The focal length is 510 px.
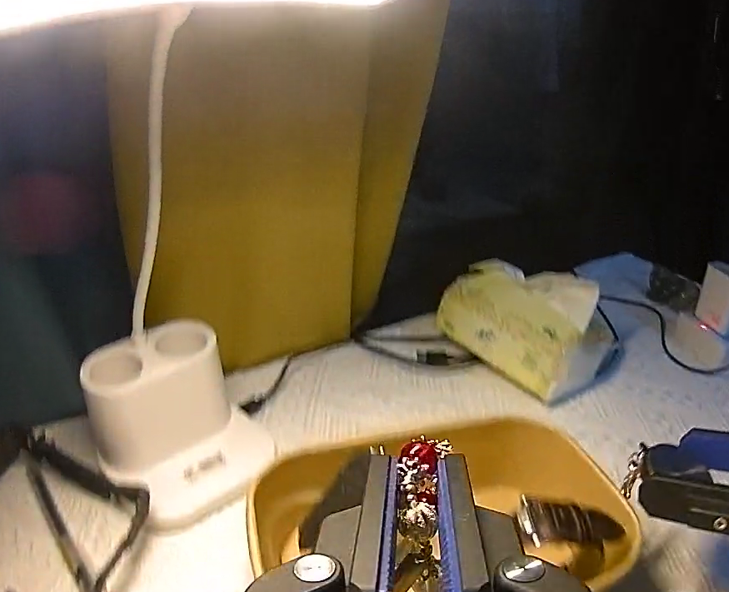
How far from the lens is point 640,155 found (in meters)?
0.711

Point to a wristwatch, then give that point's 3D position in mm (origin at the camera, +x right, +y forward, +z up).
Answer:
[567,523], at (78, 174, -88)

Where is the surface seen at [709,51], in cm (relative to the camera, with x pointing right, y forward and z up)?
(65.6, 75.5, 50.1)

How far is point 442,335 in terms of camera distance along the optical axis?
44.3cm

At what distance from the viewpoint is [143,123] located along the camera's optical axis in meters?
0.287

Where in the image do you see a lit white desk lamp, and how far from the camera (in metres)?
[163,423], 0.279 metres

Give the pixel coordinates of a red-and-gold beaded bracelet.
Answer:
(419, 516)

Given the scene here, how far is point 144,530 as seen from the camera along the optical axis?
9.72 inches

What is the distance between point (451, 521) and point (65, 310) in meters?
0.314

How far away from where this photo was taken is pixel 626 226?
709 millimetres

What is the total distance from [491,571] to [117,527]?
0.817 feet

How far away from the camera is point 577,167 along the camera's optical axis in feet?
2.039

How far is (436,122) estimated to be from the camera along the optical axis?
1.603ft

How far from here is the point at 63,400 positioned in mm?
322

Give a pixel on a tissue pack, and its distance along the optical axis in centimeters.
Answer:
(526, 331), 35.5 centimeters

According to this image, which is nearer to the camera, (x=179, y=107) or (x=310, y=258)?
(x=179, y=107)

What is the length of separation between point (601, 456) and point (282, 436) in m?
0.215

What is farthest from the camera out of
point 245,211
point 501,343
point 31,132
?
point 501,343

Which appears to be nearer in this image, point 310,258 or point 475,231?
point 310,258

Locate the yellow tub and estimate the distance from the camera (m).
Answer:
[596,473], 0.221 m

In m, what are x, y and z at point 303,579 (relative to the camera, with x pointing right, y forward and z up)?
(-0.011, 0.075, -0.046)

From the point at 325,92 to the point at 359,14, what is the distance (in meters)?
0.055
